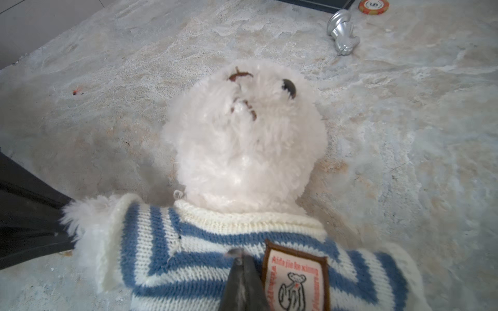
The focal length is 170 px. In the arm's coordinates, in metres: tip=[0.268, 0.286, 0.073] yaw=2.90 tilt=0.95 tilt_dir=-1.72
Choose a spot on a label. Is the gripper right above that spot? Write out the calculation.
Label: at (295, 277)
Spot straight below the gripper: (247, 266)
Gap right in the picture: about 0.028 m
Gap up in the picture: about -0.004 m
Picture right, in the arm's axes = (cos(yaw), sin(yaw)) = (cos(2.90), sin(2.90)) = (-0.971, 0.239)
Picture up, in the arm's axes = (-sin(yaw), cos(yaw)) = (-0.239, -0.971)
Move = gap right * picture right + gap up * picture up = 0.028 * (-0.971, 0.239) + (-0.004) * (-0.239, -0.971) = (-0.026, 0.011) m
New position = tip + move = (0.268, 0.286) + (-0.026, 0.011) = (0.242, 0.297) m
Distance to move = sqrt((-0.026)^2 + 0.011^2) = 0.028 m
Lined up (within 0.02 m)? 0.028 >= 0.02, so no
